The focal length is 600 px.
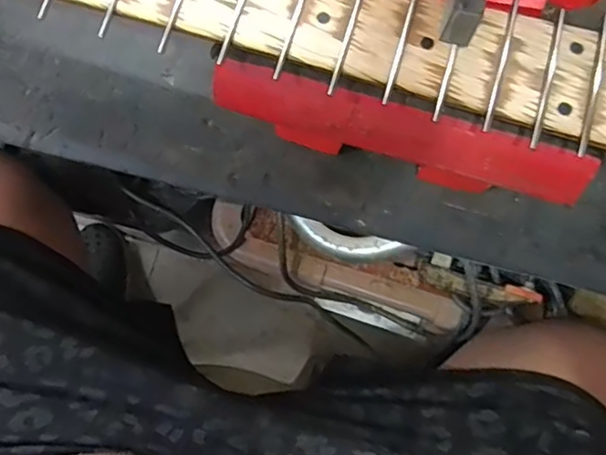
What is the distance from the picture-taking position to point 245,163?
34.9 centimetres

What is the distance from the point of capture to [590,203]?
350 mm

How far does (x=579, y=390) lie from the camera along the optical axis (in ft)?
1.768

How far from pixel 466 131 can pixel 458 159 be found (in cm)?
1.6

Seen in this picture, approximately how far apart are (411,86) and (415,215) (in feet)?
0.333

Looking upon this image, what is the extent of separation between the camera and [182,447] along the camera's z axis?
48.8cm

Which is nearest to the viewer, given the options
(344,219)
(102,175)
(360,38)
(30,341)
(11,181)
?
(360,38)

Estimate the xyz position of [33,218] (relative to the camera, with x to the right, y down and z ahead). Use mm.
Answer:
(-269, -11, 579)

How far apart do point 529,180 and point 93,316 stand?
1.289 ft

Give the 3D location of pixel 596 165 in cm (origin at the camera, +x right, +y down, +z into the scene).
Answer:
(13.1, -2.9, 27.4)

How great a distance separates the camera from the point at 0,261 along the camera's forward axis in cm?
51.6

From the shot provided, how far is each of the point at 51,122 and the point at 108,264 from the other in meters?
0.727

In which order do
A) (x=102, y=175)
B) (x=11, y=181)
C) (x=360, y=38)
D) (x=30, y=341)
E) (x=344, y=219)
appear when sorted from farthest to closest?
1. (x=102, y=175)
2. (x=11, y=181)
3. (x=30, y=341)
4. (x=344, y=219)
5. (x=360, y=38)

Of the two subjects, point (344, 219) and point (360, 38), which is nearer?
point (360, 38)

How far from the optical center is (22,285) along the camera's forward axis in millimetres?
516

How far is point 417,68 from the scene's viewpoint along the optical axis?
10.35 inches

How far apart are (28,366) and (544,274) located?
40.1 cm

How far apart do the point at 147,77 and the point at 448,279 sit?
1.400ft

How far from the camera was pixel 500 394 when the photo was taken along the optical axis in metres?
0.537

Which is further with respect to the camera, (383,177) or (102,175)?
(102,175)

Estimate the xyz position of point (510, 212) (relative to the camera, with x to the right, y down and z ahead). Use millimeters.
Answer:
(118, -11, 348)

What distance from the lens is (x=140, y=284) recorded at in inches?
42.54

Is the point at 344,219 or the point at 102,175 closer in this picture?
the point at 344,219
